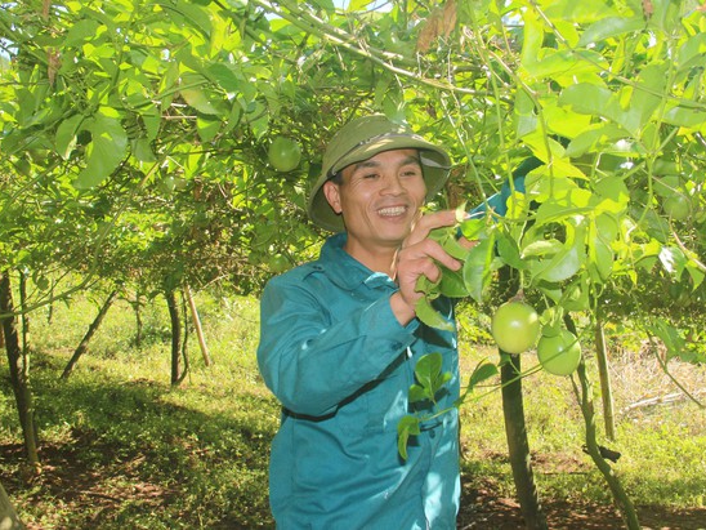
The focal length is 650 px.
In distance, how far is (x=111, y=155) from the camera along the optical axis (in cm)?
109

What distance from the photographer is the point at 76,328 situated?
43.9 ft

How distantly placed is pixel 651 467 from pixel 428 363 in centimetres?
654

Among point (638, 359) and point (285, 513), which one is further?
point (638, 359)

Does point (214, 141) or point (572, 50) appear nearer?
point (572, 50)

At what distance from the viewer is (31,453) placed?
596cm

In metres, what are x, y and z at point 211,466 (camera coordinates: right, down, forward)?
(-1.41, 2.01, 6.53)

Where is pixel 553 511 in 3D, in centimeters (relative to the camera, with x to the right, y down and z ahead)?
(171, 210, 547)

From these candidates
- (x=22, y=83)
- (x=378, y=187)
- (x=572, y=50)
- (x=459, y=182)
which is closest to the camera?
(x=572, y=50)

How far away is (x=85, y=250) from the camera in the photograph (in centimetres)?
470

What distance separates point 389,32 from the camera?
1.21 metres

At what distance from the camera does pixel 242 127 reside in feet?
5.89

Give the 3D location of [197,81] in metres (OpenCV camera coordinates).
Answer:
(-0.26, -0.30, 1.09)

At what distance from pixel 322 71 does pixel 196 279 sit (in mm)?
4139

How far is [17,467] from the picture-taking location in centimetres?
618

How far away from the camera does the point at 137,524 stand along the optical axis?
5.17 meters

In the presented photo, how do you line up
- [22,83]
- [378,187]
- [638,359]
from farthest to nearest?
1. [638,359]
2. [378,187]
3. [22,83]

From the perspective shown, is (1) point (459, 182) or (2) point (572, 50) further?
(1) point (459, 182)

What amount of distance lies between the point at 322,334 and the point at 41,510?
523 cm

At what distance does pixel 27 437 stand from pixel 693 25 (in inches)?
250

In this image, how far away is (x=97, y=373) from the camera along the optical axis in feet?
32.9

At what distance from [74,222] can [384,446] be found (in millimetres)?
2632

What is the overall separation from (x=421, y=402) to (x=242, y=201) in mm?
1436
